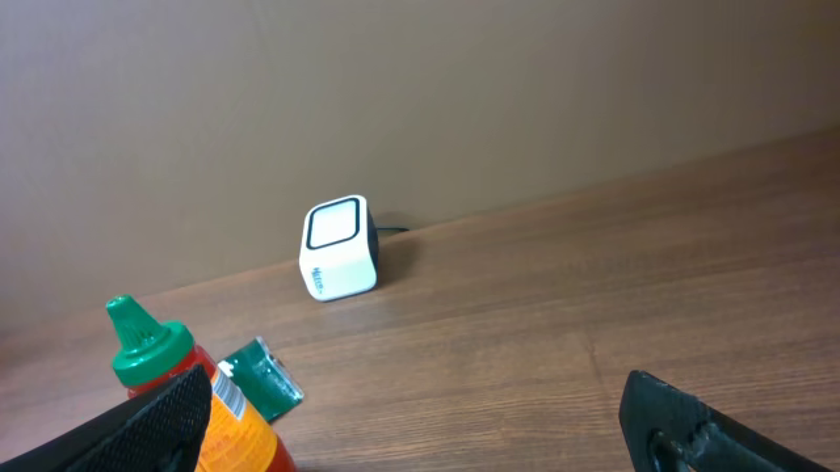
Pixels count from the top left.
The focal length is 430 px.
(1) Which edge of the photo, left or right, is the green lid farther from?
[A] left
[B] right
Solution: B
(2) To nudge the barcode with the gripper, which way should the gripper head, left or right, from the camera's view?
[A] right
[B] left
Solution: B
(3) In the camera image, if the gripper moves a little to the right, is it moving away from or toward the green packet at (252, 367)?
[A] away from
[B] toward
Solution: A
